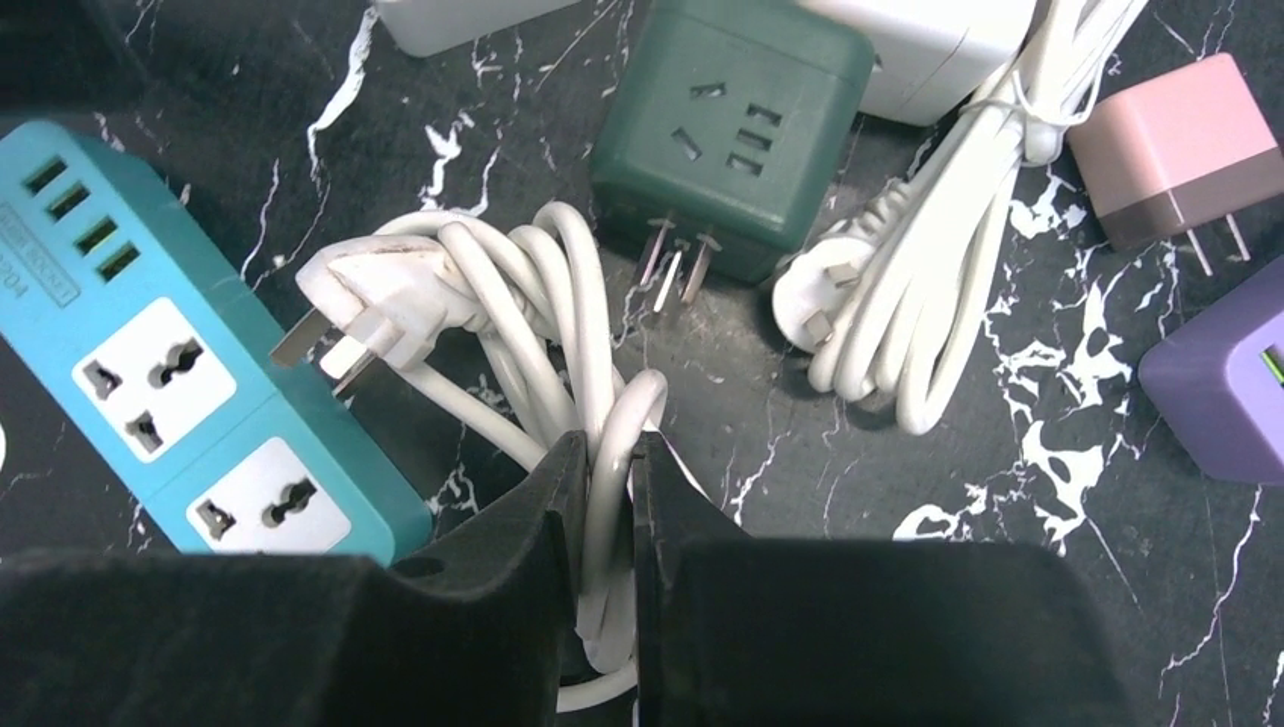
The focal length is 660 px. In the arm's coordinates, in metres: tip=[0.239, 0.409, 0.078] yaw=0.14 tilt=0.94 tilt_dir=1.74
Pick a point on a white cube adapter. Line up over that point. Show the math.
White cube adapter: at (947, 41)
Spot straight below the gripper: (608, 447)
Error right in the image: about 0.082 m
Error up in the image: about 0.097 m
Image right, in the arm's axes = (cos(yaw), sin(yaw)) = (cos(0.14), sin(0.14)) = (0.990, 0.140)
Image up, in the arm's axes = (-sin(yaw), cos(yaw)) = (-0.140, 0.990)
Move = error right * image right + error up * image up = 0.082 * (0.990, 0.140) + 0.097 * (-0.140, 0.990) = (0.068, 0.108) m
New position = tip + move = (0.239, 0.409) + (0.068, 0.108) = (0.307, 0.517) m
Distance to move = sqrt(0.068^2 + 0.108^2) = 0.128 m
Lined up to begin with (within 0.02 m)? 0.128 >= 0.02, so no
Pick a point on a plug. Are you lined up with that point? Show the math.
Plug: at (1174, 147)
Spot straight below the gripper: (608, 447)
Error right in the image: about 0.160 m
Error up in the image: about 0.083 m
Image right, in the arm's axes = (cos(yaw), sin(yaw)) = (cos(0.14), sin(0.14)) = (0.990, 0.140)
Image up, in the arm's axes = (-sin(yaw), cos(yaw)) = (-0.140, 0.990)
Move = error right * image right + error up * image up = 0.160 * (0.990, 0.140) + 0.083 * (-0.140, 0.990) = (0.147, 0.105) m
New position = tip + move = (0.239, 0.409) + (0.147, 0.105) = (0.386, 0.514) m
Distance to move = sqrt(0.147^2 + 0.105^2) = 0.181 m
Lined up (within 0.02 m)? 0.181 >= 0.02, so no
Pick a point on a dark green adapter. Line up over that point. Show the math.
Dark green adapter: at (719, 144)
Spot straight below the gripper: (608, 447)
Error right in the image: about 0.026 m
Error up in the image: about 0.070 m
Image right, in the arm's axes = (cos(yaw), sin(yaw)) = (cos(0.14), sin(0.14)) = (0.990, 0.140)
Image up, in the arm's axes = (-sin(yaw), cos(yaw)) = (-0.140, 0.990)
Move = error right * image right + error up * image up = 0.026 * (0.990, 0.140) + 0.070 * (-0.140, 0.990) = (0.016, 0.073) m
New position = tip + move = (0.239, 0.409) + (0.016, 0.073) = (0.255, 0.482) m
Distance to move = sqrt(0.016^2 + 0.073^2) = 0.075 m
Lined up to begin with (within 0.02 m)? 0.075 >= 0.02, so no
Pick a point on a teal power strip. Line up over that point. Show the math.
Teal power strip: at (140, 329)
Spot straight below the gripper: (608, 447)
Error right in the image: about -0.130 m
Error up in the image: about 0.031 m
Image right, in the arm's axes = (cos(yaw), sin(yaw)) = (cos(0.14), sin(0.14)) = (0.990, 0.140)
Image up, in the arm's axes = (-sin(yaw), cos(yaw)) = (-0.140, 0.990)
Move = error right * image right + error up * image up = -0.130 * (0.990, 0.140) + 0.031 * (-0.140, 0.990) = (-0.133, 0.012) m
New position = tip + move = (0.239, 0.409) + (-0.133, 0.012) = (0.106, 0.421) m
Distance to move = sqrt((-0.133)^2 + 0.012^2) = 0.134 m
Lined up to begin with (within 0.02 m)? 0.134 >= 0.02, so no
